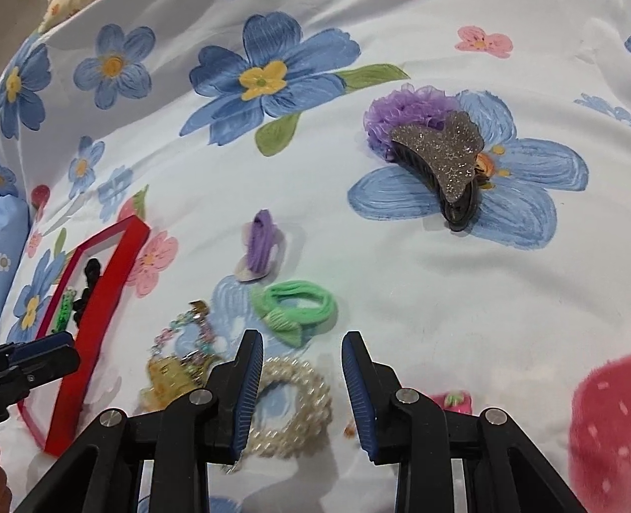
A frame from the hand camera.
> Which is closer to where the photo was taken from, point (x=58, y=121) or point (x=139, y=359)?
Point (x=139, y=359) sits closer.
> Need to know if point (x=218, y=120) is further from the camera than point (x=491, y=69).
Yep
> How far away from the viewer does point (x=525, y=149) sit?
0.180 m.
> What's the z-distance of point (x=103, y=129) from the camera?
I'd estimate 0.456 m.
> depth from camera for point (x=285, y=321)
About 0.167 m.
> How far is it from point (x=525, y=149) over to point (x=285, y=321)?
It comes to 0.211 m.
